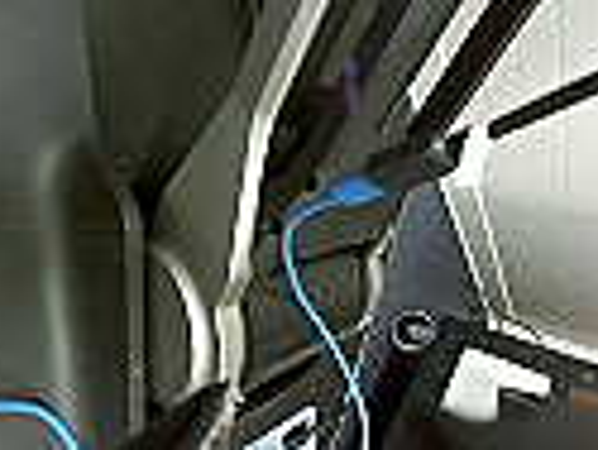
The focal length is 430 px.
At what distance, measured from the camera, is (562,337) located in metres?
1.88

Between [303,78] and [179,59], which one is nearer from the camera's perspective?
[303,78]

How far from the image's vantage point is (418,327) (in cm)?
129.8

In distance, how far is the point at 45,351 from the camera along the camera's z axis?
245mm

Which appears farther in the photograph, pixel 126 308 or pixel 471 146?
pixel 126 308

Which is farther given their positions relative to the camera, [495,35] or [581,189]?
[581,189]

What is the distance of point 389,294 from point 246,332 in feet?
3.57

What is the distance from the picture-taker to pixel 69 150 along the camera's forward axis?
0.25 meters

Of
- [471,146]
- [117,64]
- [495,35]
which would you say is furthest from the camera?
[117,64]

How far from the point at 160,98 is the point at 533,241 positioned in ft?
4.49

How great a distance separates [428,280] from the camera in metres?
1.47

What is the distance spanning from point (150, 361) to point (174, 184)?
0.11 meters

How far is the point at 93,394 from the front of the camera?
0.26 m

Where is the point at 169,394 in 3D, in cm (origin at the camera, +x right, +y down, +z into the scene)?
(-7.8, 10.3, 25.4)

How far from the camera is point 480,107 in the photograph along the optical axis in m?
1.04

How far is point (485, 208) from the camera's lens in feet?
4.46

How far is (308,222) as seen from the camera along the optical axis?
245 millimetres

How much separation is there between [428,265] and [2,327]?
1.35m

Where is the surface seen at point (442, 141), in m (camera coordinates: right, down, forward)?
(0.044, -0.026, 0.136)

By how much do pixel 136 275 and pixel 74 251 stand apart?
4.1cm

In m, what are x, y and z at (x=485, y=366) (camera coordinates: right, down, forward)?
(0.486, 0.369, 1.127)

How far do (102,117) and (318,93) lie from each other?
158mm

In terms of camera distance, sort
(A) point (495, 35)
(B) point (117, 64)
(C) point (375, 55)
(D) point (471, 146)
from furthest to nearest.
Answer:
1. (B) point (117, 64)
2. (A) point (495, 35)
3. (C) point (375, 55)
4. (D) point (471, 146)
